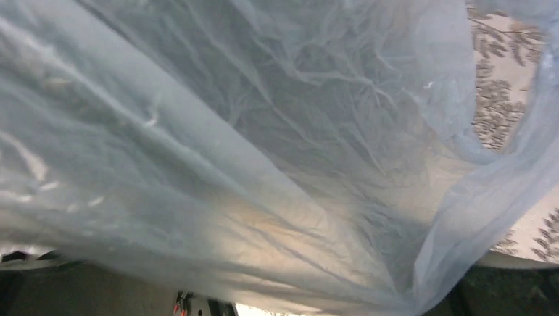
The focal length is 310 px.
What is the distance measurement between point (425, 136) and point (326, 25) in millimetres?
95

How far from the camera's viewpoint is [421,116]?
0.593ft

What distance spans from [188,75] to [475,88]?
162mm

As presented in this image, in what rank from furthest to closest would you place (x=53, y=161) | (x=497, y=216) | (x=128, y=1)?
(x=128, y=1) > (x=497, y=216) > (x=53, y=161)

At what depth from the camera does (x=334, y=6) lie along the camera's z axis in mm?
206

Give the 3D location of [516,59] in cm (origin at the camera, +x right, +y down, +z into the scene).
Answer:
(13.2, -5.5, 17.5)

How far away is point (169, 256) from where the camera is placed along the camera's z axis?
114 millimetres

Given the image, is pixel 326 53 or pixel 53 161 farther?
pixel 326 53

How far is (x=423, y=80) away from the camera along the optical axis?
0.183 m

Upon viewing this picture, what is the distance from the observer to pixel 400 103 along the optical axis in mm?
188

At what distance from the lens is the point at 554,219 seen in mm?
148

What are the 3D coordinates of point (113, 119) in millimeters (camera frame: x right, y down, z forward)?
(-82, -19, 152)

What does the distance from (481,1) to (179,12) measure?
0.179 meters

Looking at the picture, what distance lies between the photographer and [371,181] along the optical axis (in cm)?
18.4

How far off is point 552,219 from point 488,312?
0.425 feet

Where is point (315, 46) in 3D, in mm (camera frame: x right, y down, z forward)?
(23, -72, 202)

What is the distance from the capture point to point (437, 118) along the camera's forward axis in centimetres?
17.7

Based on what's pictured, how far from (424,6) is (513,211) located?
124 mm

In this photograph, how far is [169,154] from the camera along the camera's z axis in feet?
0.490

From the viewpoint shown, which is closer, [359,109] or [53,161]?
[53,161]

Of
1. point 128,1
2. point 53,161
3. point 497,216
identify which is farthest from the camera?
point 128,1

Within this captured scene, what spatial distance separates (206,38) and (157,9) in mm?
32

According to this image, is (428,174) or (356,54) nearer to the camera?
(428,174)
